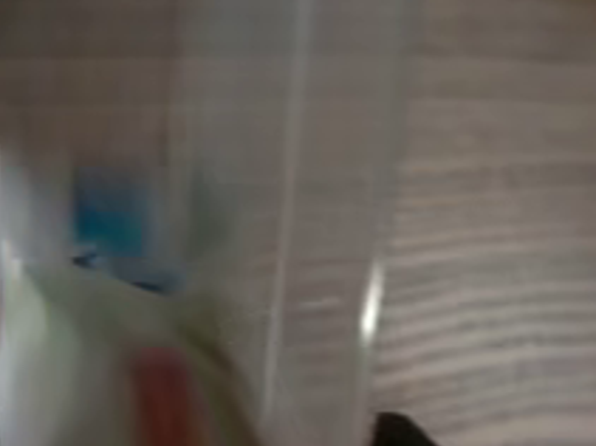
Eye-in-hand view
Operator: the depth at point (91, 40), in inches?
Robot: 9.4 in.
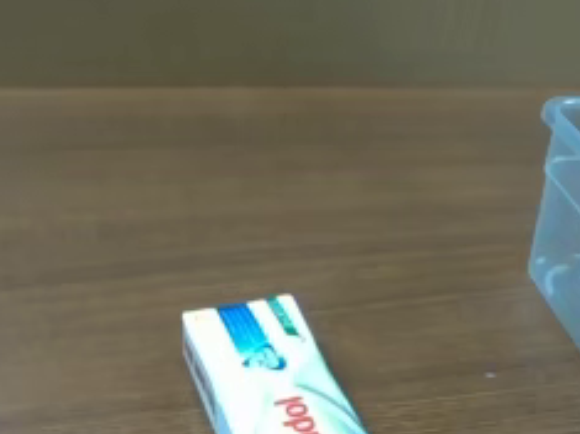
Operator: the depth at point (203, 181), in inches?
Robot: 19.7 in.
